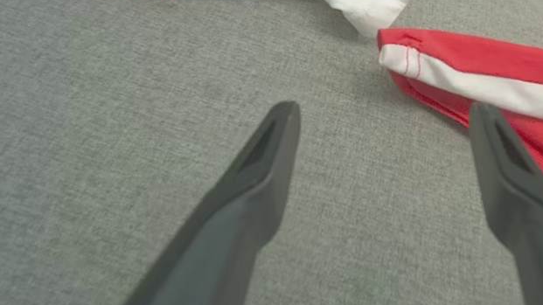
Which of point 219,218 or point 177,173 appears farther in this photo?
point 177,173

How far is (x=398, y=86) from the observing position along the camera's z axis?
0.189 metres

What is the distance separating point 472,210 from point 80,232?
0.448 feet

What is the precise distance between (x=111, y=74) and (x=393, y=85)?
11.6 cm

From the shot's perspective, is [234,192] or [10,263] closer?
[234,192]

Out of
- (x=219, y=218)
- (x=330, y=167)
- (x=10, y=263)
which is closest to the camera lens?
(x=219, y=218)

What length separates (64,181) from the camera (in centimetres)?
15.7

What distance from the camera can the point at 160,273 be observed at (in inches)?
2.79

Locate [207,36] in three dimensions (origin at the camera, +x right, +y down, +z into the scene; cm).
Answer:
(-2.8, -5.2, 19.4)

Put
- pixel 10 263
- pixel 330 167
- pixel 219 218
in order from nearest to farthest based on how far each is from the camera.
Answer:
pixel 219 218 → pixel 10 263 → pixel 330 167

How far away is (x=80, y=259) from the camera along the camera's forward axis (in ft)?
0.478

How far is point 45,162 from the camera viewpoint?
16.0 centimetres

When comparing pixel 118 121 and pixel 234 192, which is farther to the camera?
pixel 118 121

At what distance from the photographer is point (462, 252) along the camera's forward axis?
154 millimetres

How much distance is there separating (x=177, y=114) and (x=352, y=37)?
0.091 metres

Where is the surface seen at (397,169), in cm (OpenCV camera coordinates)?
(5.0, 0.7, 16.8)

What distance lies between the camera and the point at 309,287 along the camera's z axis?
5.76 inches

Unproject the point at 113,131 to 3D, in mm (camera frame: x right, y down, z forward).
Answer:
(-54, -8, 167)

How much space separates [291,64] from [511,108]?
0.098 meters

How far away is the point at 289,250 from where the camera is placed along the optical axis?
0.496 feet

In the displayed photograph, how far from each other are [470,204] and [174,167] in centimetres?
11.3

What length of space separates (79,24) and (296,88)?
93 mm

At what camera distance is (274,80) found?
7.26 inches
